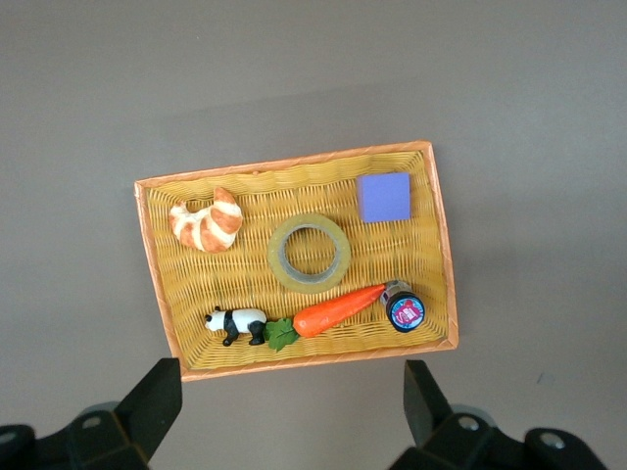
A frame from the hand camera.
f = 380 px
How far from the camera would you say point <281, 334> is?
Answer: 21.3 inches
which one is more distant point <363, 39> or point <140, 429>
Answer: point <363, 39>
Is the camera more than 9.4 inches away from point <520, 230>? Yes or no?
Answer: yes
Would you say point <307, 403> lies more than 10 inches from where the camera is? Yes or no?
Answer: yes
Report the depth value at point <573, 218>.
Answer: 22.0 inches
